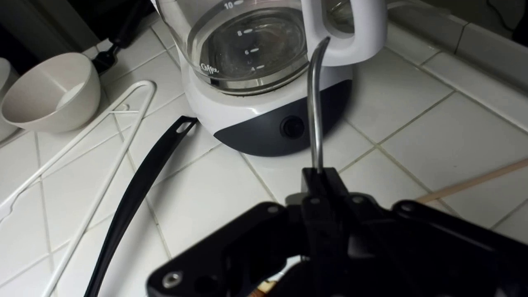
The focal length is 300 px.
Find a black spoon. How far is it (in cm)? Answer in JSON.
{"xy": [140, 185], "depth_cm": 29.7}
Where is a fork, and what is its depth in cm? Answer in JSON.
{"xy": [315, 103], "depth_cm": 18.0}
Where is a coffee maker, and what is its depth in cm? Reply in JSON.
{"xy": [272, 103], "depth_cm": 29.0}
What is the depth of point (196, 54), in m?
0.280
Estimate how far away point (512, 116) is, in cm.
27.7
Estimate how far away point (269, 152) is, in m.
0.305
